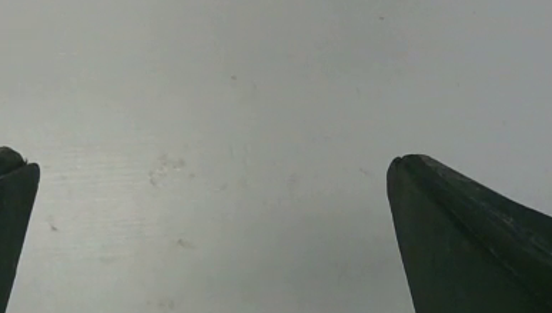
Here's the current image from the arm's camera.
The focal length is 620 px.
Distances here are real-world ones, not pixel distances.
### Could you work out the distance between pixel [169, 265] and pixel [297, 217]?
approximately 9.9 cm

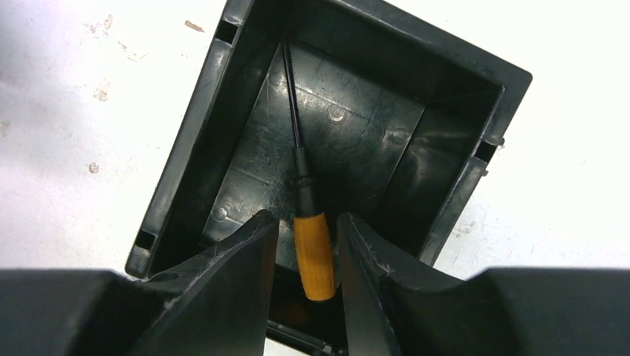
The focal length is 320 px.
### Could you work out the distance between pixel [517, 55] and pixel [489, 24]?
approximately 2.6 cm

